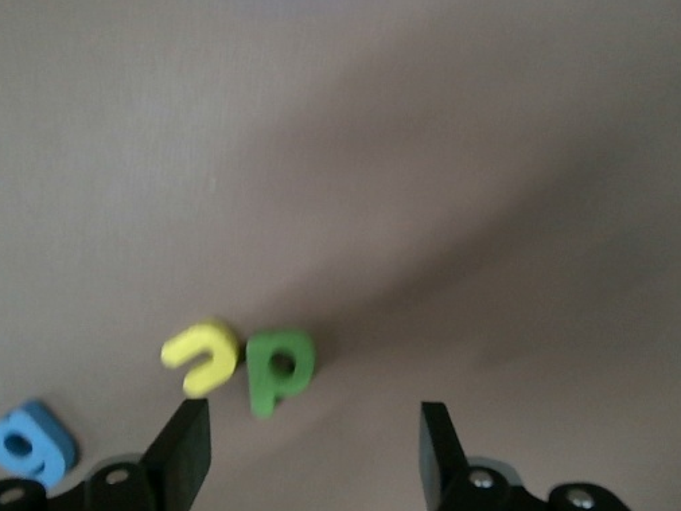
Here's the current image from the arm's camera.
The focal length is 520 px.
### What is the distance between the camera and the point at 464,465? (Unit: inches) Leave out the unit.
4.7

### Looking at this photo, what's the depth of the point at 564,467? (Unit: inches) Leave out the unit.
8.4

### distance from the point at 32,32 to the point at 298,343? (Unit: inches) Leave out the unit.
5.6

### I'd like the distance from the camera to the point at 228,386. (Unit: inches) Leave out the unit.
8.2

